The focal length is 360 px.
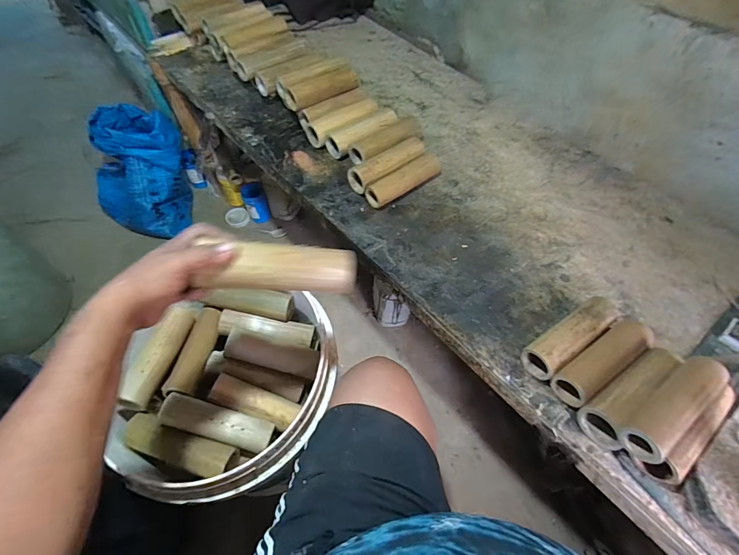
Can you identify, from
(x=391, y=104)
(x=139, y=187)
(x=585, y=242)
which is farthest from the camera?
(x=139, y=187)

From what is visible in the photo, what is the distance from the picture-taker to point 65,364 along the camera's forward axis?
306mm

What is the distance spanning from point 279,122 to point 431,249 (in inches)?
20.48

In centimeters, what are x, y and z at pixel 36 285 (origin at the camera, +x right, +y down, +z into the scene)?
(-101.3, 2.5, 110.6)

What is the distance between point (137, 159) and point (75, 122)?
3.025 feet

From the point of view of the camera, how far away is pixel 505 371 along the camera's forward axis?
0.566 meters

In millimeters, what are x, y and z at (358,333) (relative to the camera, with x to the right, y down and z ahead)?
(-35, 184, 1191)

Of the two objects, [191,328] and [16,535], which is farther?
[191,328]

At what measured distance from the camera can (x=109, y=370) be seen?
333 millimetres

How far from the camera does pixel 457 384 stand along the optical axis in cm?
110.4

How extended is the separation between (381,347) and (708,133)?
0.927 m

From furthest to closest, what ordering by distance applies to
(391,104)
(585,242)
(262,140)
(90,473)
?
(391,104)
(262,140)
(585,242)
(90,473)

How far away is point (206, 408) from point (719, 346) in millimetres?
873

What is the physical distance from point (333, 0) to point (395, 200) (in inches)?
35.08

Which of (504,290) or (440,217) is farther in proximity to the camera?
(440,217)

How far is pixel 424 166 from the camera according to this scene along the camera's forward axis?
2.538 feet

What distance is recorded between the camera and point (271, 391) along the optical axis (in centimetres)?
66.8

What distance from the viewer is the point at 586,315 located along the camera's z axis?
1.876 ft

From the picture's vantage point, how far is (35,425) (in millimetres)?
273

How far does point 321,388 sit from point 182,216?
1111 millimetres

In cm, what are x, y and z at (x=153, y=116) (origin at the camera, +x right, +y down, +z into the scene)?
(-73.9, -55.1, 124.3)

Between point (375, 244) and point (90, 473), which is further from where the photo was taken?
point (375, 244)

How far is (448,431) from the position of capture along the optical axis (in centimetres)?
102.0
